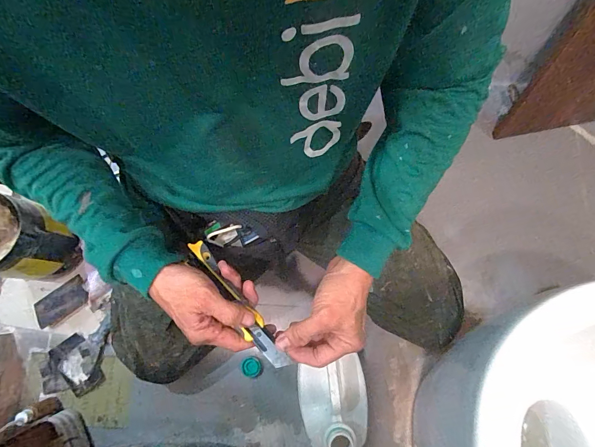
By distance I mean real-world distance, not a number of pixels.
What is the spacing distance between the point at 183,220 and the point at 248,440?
507 mm

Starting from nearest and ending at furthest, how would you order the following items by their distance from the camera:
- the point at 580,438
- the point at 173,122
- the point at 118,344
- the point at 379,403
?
the point at 173,122 → the point at 580,438 → the point at 118,344 → the point at 379,403

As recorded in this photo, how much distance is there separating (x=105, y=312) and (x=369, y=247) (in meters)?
0.672

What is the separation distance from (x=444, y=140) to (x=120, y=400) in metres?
0.806

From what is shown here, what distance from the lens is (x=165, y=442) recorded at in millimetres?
710

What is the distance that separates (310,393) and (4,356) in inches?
28.21

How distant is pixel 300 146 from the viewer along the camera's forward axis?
1.362 feet

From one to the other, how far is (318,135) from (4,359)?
880 millimetres

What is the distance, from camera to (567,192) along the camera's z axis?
2.839 ft

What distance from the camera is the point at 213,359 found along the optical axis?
0.748 meters

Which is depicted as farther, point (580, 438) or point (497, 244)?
point (497, 244)

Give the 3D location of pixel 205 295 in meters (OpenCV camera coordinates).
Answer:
(-0.093, 0.073, 0.349)

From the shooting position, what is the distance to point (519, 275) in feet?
2.621

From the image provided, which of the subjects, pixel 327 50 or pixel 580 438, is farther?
pixel 580 438

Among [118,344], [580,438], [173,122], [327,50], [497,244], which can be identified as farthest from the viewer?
[497,244]

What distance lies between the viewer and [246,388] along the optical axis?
748mm

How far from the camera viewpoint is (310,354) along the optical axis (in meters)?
0.374

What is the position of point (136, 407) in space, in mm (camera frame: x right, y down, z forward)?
(-343, 392, 735)

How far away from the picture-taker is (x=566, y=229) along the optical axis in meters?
0.844

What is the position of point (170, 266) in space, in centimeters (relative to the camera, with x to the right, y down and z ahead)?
(-13.3, 4.5, 36.3)

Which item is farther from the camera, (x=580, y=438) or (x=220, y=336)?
(x=580, y=438)

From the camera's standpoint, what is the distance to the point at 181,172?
0.426 meters

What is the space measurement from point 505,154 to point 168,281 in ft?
2.896
